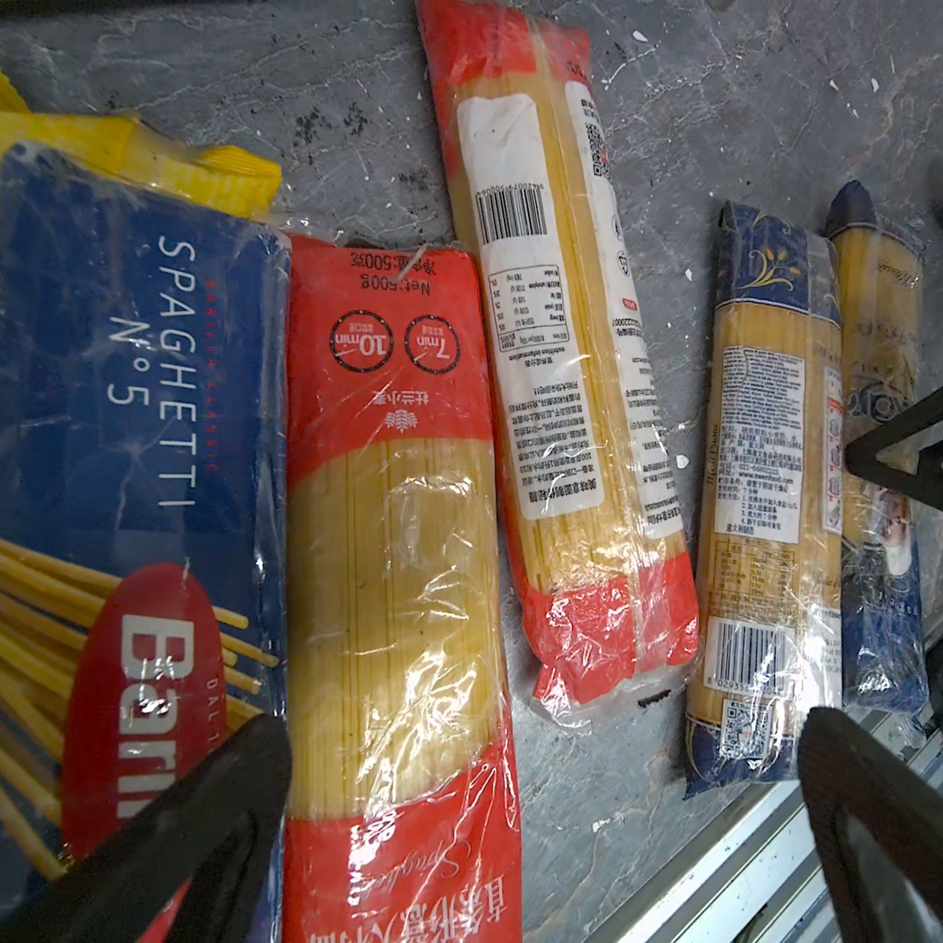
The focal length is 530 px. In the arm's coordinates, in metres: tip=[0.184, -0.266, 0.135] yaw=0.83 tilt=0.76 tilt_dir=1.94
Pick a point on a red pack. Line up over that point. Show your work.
Red pack: at (403, 830)
Spot straight below the gripper: (433, 665)
Gap right in the picture: about -0.008 m
Gap up in the picture: about -0.046 m
Picture right, in the arm's axes = (cos(yaw), sin(yaw)) = (cos(0.83), sin(0.83)) = (0.675, 0.738)
Picture up, in the arm's axes = (-sin(yaw), cos(yaw)) = (-0.738, 0.675)
Move = gap right * picture right + gap up * picture up = -0.008 * (0.675, 0.738) + (-0.046) * (-0.738, 0.675) = (0.029, -0.037) m
Goal = tip + move = (0.184, -0.266) + (0.029, -0.037) = (0.213, -0.303) m
Distance to move = sqrt(0.029^2 + (-0.037)^2) = 0.047 m
Lined up to begin with (within 0.02 m)? 0.047 >= 0.02, so no
